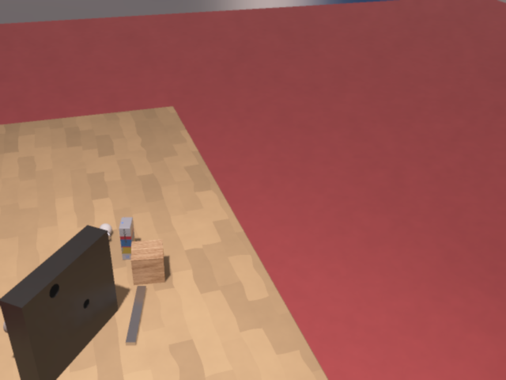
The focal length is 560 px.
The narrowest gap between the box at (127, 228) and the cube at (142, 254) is 1.9 centimetres.
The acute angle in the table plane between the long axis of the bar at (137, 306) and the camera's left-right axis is 88°.
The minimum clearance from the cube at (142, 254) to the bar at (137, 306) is 1.1 centimetres.
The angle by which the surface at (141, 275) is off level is 90°.
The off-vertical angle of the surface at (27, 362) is 0°.
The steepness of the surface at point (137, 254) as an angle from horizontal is 0°.
